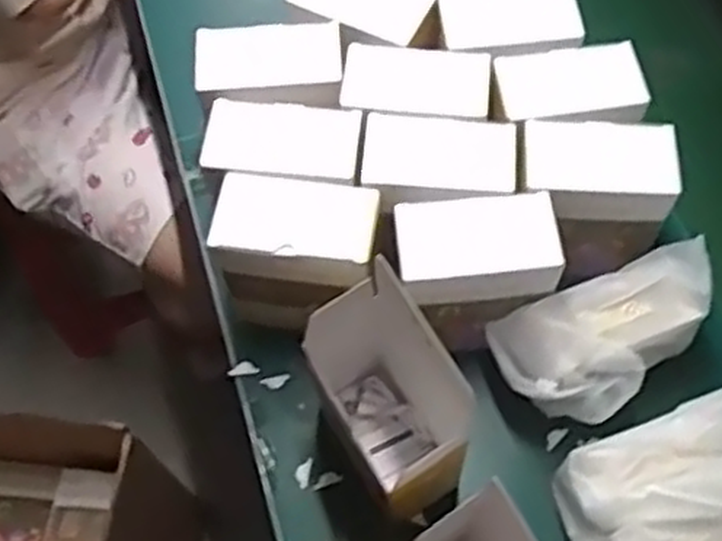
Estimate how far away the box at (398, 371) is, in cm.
63.3
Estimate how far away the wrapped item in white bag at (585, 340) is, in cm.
71.6
